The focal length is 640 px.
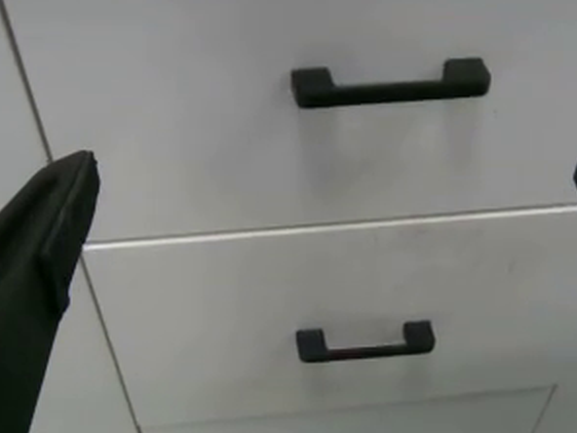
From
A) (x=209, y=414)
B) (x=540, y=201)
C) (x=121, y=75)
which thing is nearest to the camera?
(x=121, y=75)

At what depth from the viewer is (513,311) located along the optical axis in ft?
1.539

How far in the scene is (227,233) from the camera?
1.280ft

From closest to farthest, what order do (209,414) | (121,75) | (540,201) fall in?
(121,75), (540,201), (209,414)

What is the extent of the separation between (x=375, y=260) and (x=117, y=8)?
224 millimetres

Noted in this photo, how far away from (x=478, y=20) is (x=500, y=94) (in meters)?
0.049

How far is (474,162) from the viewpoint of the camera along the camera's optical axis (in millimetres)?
371

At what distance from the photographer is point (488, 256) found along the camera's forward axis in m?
0.426

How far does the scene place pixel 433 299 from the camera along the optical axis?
0.451 metres

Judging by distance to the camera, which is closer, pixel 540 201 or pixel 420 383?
pixel 540 201

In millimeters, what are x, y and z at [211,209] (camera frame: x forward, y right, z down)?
(373, -45, -4)

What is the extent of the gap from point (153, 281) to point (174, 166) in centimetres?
9.4

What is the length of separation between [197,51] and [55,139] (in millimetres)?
90

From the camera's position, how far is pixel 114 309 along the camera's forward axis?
422 millimetres

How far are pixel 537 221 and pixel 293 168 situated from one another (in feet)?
0.549

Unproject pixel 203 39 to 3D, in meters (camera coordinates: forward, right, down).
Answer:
(0.300, -0.040, -0.083)

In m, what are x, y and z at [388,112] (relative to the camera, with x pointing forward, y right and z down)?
(0.339, 0.053, -0.056)

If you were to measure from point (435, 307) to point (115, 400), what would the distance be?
254 mm

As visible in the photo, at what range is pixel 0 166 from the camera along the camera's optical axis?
0.337 meters

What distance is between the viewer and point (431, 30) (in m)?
0.308

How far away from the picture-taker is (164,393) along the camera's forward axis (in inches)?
19.46

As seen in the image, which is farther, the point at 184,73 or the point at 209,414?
the point at 209,414

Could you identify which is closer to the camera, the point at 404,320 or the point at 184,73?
the point at 184,73
